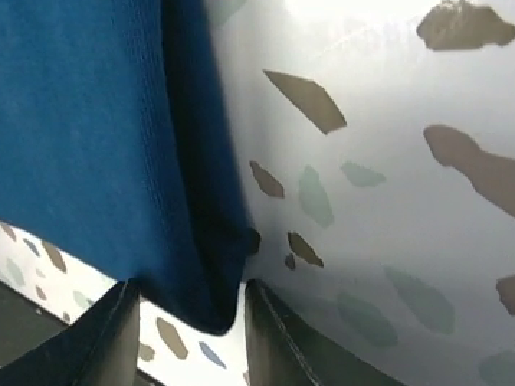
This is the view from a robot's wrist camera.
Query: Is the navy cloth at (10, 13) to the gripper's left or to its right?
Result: Left.
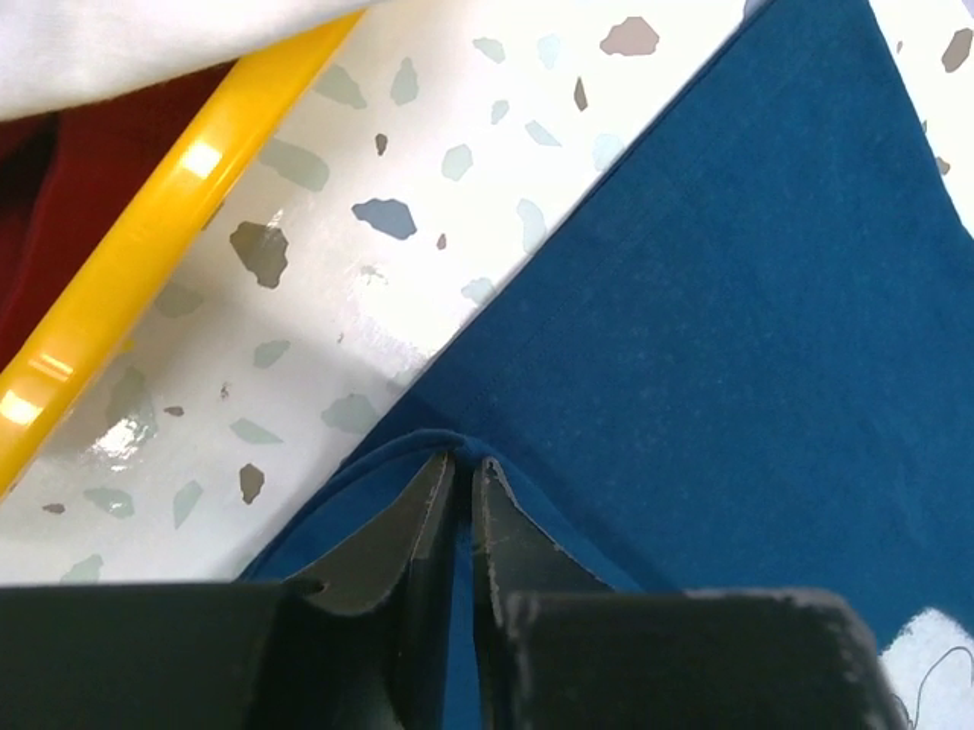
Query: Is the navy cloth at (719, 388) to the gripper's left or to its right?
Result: Right.
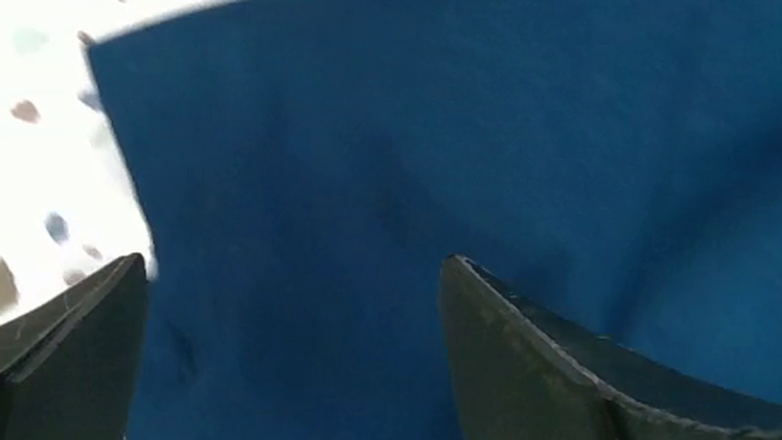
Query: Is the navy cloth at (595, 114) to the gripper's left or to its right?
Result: Right.
